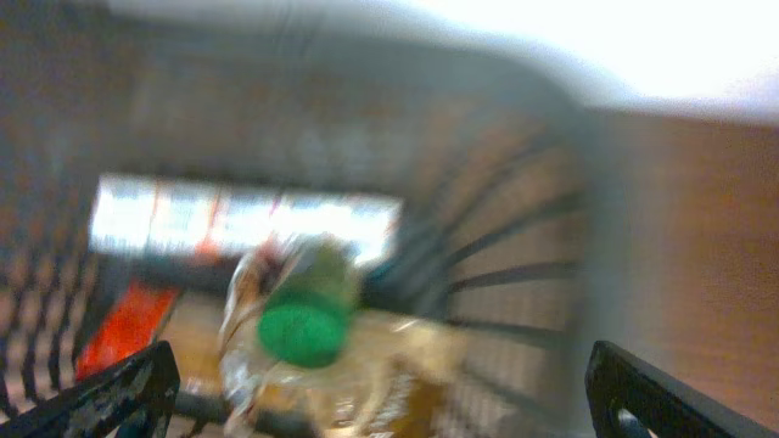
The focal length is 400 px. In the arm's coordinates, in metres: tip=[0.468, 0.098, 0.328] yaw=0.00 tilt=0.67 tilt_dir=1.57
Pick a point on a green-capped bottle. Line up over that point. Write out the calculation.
Green-capped bottle: at (302, 327)
Going straight down, the gripper lands at: (386, 327)
Error right in the image ≈ -0.062 m
Error up in the image ≈ 0.001 m
Image right, in the arm's axes = (cos(yaw), sin(yaw)) = (cos(0.00), sin(0.00)) = (1.000, 0.000)
Image up, in the arm's axes = (-sin(yaw), cos(yaw)) = (0.000, 1.000)
Move = error right × image right + error up × image up = -0.062 × (1.000, 0.000) + 0.001 × (0.000, 1.000) = (-0.062, 0.001) m
New position = tip + move = (0.468, 0.098) + (-0.062, 0.001) = (0.406, 0.099) m
Length of the move = √((-0.062)² + 0.001²) = 0.062 m
Lined up already (within 0.02 m)? 0.062 ≥ 0.02, so no
